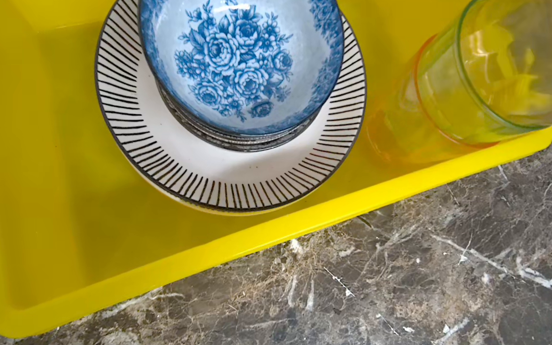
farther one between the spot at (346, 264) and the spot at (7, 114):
the spot at (346, 264)
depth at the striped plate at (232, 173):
250 millimeters
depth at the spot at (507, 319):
301 millimeters
